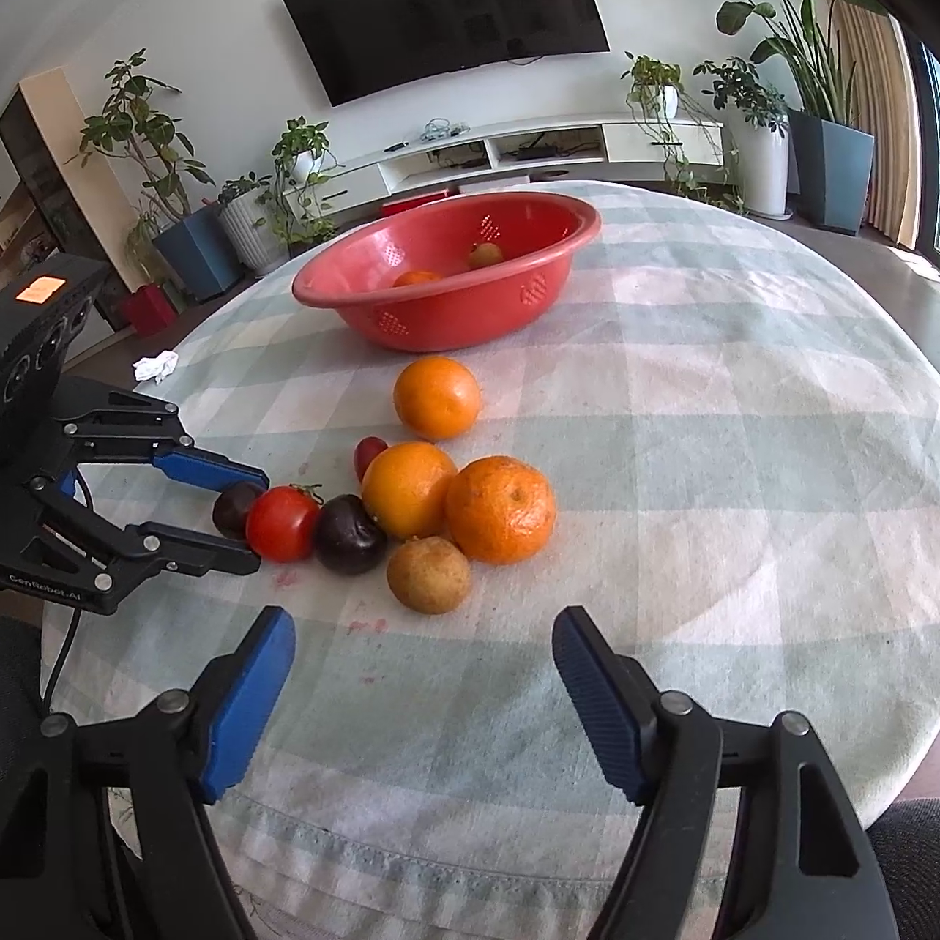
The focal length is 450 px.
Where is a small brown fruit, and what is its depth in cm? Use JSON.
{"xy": [428, 575], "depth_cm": 14.1}
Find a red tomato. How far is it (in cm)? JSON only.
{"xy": [282, 518], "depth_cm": 17.4}
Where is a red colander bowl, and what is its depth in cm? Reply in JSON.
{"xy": [538, 230], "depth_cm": 27.3}
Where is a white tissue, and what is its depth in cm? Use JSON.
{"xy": [160, 366], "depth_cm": 38.3}
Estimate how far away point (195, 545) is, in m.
0.170
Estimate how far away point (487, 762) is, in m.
0.113
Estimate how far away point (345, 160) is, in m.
1.833
